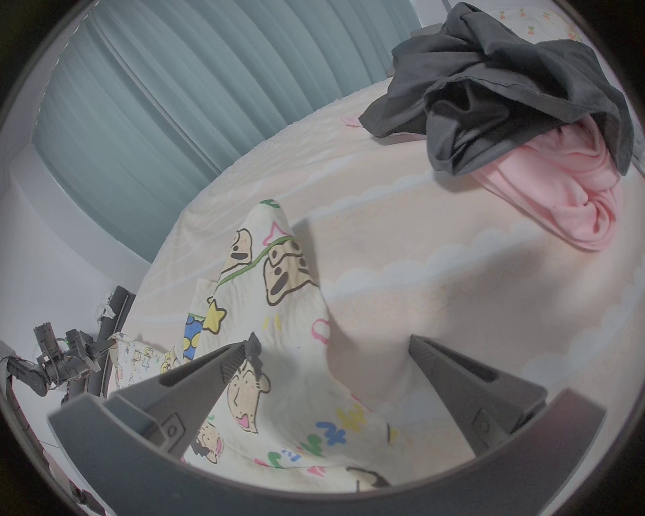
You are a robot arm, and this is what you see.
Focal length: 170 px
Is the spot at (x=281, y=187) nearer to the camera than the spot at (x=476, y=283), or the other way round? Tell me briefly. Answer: Looks like the spot at (x=476, y=283).
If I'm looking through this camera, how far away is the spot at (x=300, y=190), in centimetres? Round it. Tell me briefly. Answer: Its depth is about 20 cm.
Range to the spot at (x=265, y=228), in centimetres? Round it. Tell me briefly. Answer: Depth: 11 cm.
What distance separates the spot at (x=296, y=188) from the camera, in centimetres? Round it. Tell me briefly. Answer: Roughly 21 cm from the viewpoint.
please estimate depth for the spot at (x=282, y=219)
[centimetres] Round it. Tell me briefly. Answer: About 12 cm from the camera.
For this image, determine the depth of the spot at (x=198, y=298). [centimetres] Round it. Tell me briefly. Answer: It's 14 cm away.
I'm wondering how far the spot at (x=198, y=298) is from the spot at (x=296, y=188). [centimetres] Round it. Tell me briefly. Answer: Around 17 cm.
